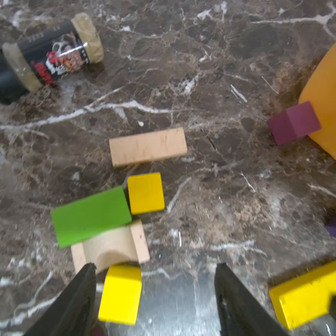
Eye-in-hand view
range to the spice jar at (39, 61): 155 millimeters
the magenta cube at (295, 122) to the spice jar at (39, 61) straight line: 245 millimeters
farther from viewpoint pixel (300, 151) vs the magenta cube at (295, 122): Pixel (300, 151)
the yellow cube at (121, 295) to pixel (316, 241) dist: 211 millimeters
camera-nearest of pixel (295, 259) and the yellow cube at (121, 295): The yellow cube at (121, 295)
estimated depth of pixel (164, 311): 181 millimeters
greater camera distance (pixel (316, 42), pixel (247, 177)): Pixel (316, 42)
